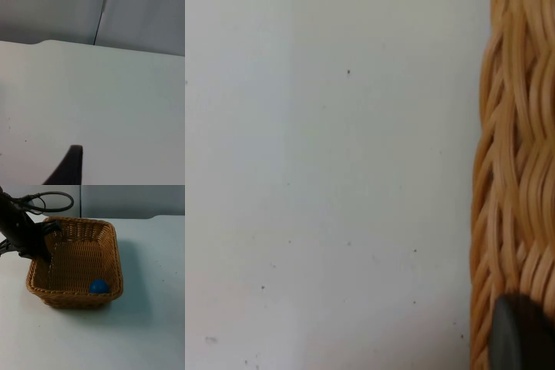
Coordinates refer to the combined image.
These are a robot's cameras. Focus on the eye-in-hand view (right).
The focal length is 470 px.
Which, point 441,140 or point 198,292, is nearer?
point 198,292

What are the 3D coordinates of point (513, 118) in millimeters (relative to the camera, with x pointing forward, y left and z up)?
(112, -34, 16)

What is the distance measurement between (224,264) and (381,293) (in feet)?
0.15

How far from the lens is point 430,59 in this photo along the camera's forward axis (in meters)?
0.13

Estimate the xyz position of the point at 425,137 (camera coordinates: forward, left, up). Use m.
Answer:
(0.135, -0.016, 0.014)

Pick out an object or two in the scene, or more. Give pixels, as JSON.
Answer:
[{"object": "woven wall", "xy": [546, 154]}]

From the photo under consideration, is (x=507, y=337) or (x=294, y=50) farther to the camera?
(x=294, y=50)

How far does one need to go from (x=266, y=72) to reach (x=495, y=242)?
7.1 centimetres

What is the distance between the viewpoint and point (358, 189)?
13.0 cm

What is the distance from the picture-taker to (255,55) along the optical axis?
0.378 ft

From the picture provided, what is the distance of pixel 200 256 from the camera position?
116 mm

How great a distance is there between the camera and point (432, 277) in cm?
14.2

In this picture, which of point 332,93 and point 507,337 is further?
point 332,93

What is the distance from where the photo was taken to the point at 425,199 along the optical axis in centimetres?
13.8

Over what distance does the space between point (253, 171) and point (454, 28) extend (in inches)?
2.67

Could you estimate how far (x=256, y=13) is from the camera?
4.49 inches

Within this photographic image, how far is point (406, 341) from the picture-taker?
0.465 ft

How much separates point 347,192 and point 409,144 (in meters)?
0.02
